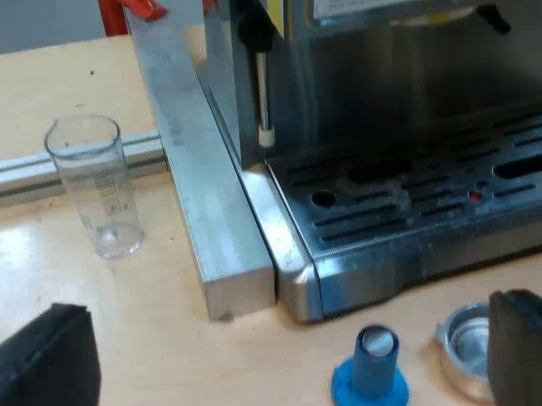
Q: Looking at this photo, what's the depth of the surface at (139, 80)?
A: 68.8 centimetres
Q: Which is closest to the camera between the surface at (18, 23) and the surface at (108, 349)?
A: The surface at (108, 349)
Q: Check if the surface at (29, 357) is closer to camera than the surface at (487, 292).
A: Yes
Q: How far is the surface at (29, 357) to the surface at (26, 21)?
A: 107.5 centimetres
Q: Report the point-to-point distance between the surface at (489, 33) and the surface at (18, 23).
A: 84.7 centimetres
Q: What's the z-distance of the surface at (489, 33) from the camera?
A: 47.6 centimetres
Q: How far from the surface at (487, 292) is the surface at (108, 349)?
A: 28.9 centimetres
